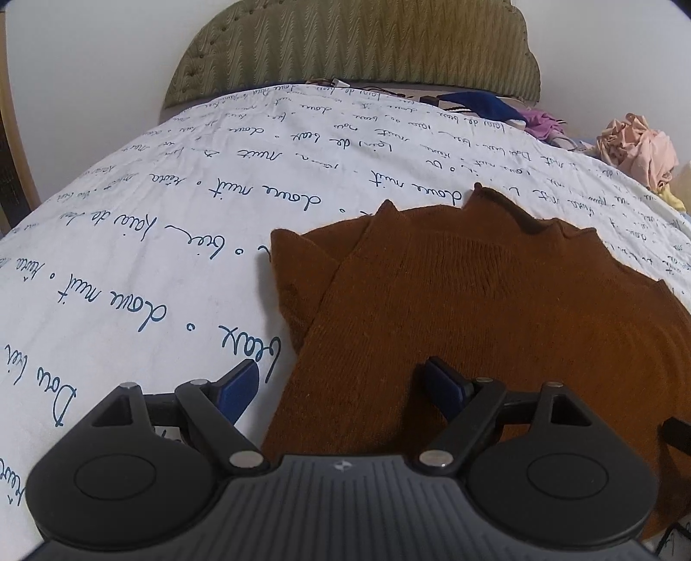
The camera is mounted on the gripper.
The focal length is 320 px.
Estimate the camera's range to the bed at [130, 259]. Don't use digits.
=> Nineteen centimetres.
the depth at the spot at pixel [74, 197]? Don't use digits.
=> Twenty-five centimetres.
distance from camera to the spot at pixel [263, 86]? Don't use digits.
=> Eighty centimetres.
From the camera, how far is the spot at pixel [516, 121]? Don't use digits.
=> Eighty-two centimetres.
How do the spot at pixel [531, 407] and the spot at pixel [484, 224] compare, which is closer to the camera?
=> The spot at pixel [531, 407].
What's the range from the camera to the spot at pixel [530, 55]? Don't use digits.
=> One hundred thirty-one centimetres.
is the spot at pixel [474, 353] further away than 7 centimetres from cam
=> Yes.
